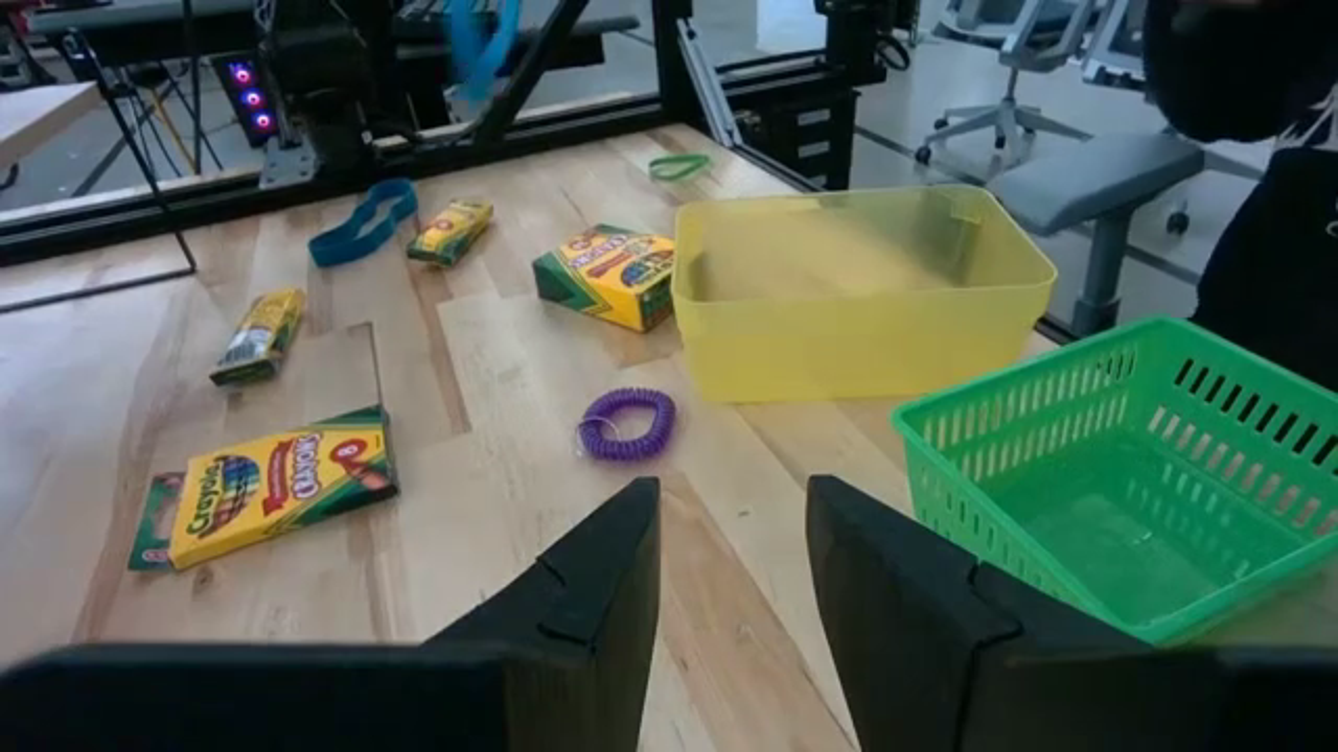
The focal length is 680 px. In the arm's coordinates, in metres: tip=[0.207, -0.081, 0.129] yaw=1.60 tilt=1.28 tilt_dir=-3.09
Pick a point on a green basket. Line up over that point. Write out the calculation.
Green basket: pixel (1121, 468)
Going straight down, the gripper lands: below the image
Offset right in the image ≈ 0.184 m
Offset up in the image ≈ 0.146 m
Image right, in the arm's axes = (cos(yaw), sin(yaw)) = (cos(1.60), sin(1.60)) = (-0.029, 1.000)
Image up, in the arm's axes = (-sin(yaw), cos(yaw)) = (-1.000, -0.029)
Move = offset right · image right + offset up · image up = 0.184 · (-0.029, 1.000) + 0.146 · (-1.000, -0.029) = (-0.151, 0.180) m
Goal = tip + move = (0.207, -0.081) + (-0.151, 0.180) = (0.056, 0.099) m
Distance to move = √((-0.151)² + 0.180²) = 0.235 m
Already lined up (within 0.02 m)? 0.235 ≥ 0.02, so no
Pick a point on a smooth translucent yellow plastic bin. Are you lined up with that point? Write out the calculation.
Smooth translucent yellow plastic bin: pixel (927, 260)
Going straight down, the gripper lands: below the image
Offset right in the image ≈ 0.144 m
Offset up in the image ≈ 0.323 m
Image right, in the arm's axes = (cos(yaw), sin(yaw)) = (cos(1.60), sin(1.60)) = (-0.029, 1.000)
Image up, in the arm's axes = (-sin(yaw), cos(yaw)) = (-1.000, -0.029)
Move = offset right · image right + offset up · image up = 0.144 · (-0.029, 1.000) + 0.323 · (-1.000, -0.029) = (-0.327, 0.135) m
Goal = tip + move = (0.207, -0.081) + (-0.327, 0.135) = (-0.120, 0.054) m
Distance to move = √((-0.327)² + 0.135²) = 0.354 m
Lined up (within 0.02 m)? 0.354 ≥ 0.02, so no
